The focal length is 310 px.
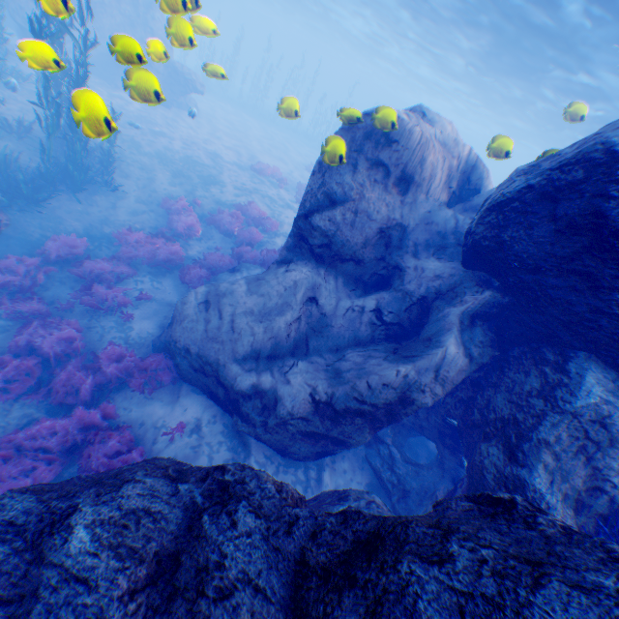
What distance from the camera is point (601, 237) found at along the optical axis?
4180 millimetres

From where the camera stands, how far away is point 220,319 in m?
7.78

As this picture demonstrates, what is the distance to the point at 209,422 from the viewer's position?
24.9 feet

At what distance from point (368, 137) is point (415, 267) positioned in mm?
3091

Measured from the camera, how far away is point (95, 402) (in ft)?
25.7

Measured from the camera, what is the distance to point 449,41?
2316cm

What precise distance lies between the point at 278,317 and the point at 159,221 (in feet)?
31.9

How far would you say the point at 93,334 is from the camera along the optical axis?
941 centimetres

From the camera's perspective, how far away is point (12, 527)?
9.58 feet

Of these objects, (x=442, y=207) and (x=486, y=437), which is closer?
(x=486, y=437)

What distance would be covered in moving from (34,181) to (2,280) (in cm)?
519

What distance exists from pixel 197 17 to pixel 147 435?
9.24 meters

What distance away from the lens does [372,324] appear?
25.2 ft

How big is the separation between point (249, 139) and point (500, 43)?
19.4 meters

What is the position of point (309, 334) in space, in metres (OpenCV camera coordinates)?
(0.01, 0.62, 7.73)

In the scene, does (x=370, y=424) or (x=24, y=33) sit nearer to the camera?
(x=370, y=424)

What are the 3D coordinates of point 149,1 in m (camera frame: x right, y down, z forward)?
(-11.75, -22.61, 22.72)

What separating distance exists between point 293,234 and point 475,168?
5.13m

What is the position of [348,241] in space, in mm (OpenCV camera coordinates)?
(938, -1633, 7410)

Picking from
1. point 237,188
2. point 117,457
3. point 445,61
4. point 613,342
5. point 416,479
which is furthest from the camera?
point 445,61

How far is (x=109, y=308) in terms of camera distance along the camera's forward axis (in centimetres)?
1012

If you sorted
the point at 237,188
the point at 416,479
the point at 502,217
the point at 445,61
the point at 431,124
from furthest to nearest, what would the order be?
1. the point at 445,61
2. the point at 237,188
3. the point at 431,124
4. the point at 416,479
5. the point at 502,217

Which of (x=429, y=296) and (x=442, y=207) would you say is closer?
(x=429, y=296)
